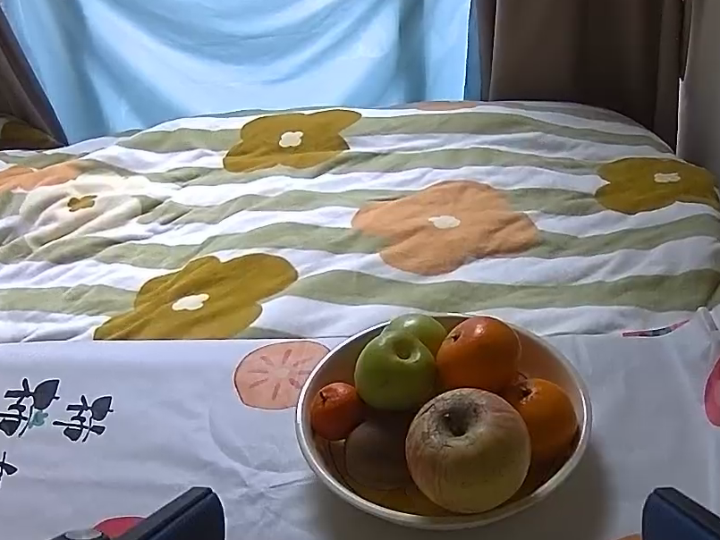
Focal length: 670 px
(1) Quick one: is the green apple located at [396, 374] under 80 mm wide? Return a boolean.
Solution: True
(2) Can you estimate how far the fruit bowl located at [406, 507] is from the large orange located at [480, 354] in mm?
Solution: 108
